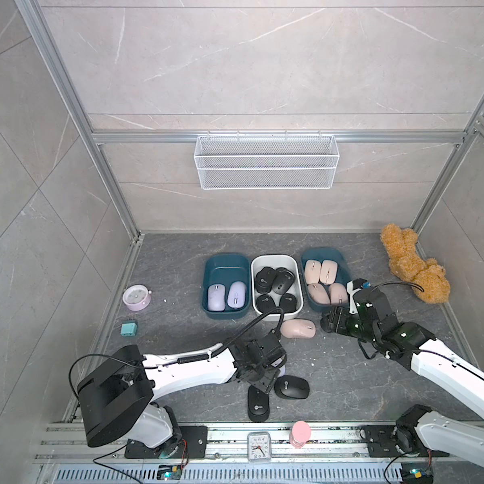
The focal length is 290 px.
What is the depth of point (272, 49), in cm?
76.1
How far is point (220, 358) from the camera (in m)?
0.559
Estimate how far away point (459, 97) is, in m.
0.867
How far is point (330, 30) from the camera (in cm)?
73.2
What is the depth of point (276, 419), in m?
0.791
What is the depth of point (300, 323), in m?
0.935
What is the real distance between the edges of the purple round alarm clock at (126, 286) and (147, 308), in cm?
11.2
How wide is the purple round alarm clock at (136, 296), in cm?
9.5
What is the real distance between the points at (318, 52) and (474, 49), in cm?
41.1
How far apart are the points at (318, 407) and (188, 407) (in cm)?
35.9
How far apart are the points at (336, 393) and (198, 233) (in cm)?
78.6
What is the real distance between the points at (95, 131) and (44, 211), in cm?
32.7
